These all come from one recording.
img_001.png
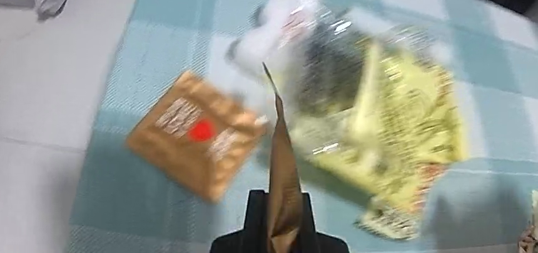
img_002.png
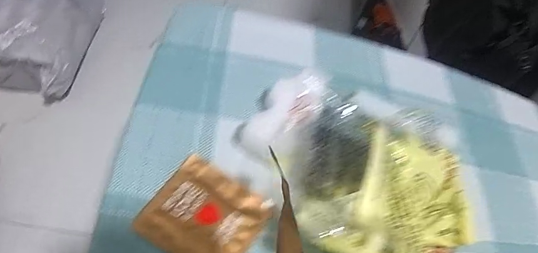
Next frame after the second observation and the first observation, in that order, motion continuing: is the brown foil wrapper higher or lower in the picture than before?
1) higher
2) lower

1

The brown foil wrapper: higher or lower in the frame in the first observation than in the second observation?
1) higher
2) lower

1

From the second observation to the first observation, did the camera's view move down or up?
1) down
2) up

1

